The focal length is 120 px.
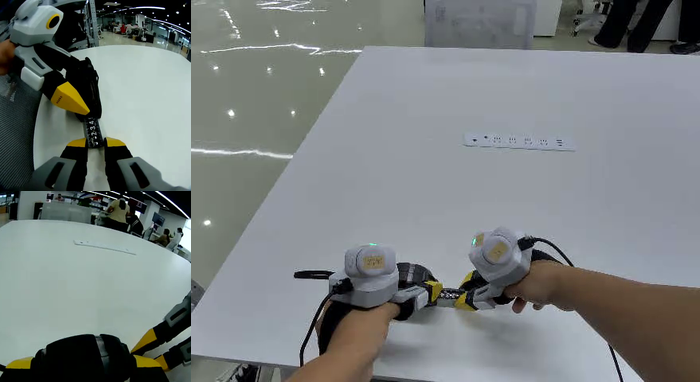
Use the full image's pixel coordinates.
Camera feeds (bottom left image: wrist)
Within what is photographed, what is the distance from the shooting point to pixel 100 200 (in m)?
4.935

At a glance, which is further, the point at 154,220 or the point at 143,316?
the point at 154,220

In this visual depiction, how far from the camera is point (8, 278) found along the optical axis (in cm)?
22.2

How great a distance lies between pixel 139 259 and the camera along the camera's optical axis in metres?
0.465

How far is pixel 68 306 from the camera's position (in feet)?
0.674

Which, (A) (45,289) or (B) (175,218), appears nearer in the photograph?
(A) (45,289)

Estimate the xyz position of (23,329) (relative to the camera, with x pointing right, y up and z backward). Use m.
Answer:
(-0.105, -0.061, -0.150)

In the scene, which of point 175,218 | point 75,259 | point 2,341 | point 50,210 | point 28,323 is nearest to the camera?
point 2,341

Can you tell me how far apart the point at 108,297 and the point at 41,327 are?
0.140m

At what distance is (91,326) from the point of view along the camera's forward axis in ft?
0.610

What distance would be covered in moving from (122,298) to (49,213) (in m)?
1.090

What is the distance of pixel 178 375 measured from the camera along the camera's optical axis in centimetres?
13.7

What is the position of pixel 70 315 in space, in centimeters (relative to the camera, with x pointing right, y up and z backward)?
(-4.1, -4.6, -19.3)

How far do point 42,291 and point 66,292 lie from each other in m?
0.046

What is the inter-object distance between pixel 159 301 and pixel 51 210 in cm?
113.1

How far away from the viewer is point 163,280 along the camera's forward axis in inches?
15.12

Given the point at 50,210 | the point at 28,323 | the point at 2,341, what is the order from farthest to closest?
the point at 50,210 → the point at 28,323 → the point at 2,341

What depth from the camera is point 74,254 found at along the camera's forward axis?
14.35 inches

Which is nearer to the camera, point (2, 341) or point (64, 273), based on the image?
point (2, 341)

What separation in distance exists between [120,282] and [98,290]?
7.6 centimetres

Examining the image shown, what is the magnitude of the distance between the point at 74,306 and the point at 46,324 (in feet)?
0.193

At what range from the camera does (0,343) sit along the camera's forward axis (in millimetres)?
121

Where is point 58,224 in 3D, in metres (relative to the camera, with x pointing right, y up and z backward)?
(-0.217, 0.376, -0.657)
